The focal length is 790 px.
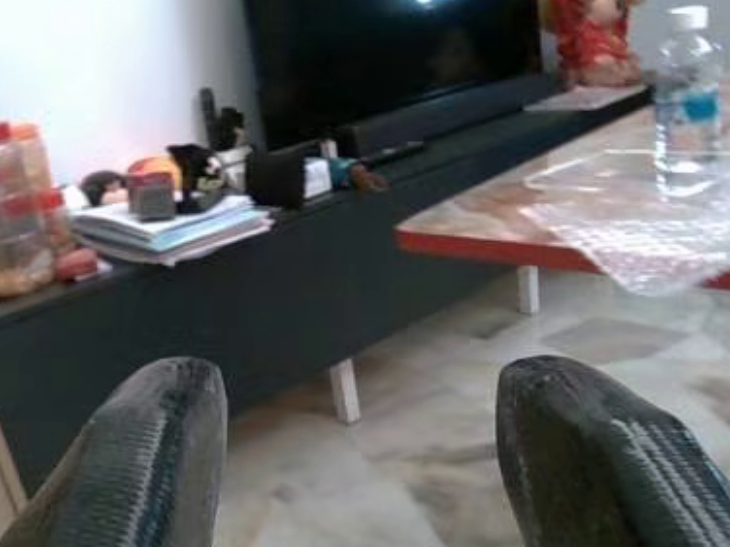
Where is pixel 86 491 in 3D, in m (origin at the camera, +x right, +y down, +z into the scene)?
(-0.023, 0.018, 0.064)

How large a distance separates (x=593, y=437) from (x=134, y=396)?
0.149 feet

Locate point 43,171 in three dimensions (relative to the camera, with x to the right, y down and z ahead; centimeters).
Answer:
(-53.5, -17.0, 130.0)

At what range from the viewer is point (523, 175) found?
819 mm

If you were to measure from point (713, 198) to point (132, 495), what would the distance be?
0.643 m

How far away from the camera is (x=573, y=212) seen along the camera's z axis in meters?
0.660

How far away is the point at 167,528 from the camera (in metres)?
0.063

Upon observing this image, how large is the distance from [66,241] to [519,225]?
912 mm

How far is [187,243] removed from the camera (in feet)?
4.131

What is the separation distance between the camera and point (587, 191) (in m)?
0.708

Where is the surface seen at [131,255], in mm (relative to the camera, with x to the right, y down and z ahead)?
(-385, -30, 1287)

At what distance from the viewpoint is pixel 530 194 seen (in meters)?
0.729

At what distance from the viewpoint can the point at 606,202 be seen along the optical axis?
672mm

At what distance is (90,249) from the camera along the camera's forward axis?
1.336m

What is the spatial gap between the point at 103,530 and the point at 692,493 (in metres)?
0.048

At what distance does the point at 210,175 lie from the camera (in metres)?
1.407

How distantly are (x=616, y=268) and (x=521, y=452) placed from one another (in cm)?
49.7
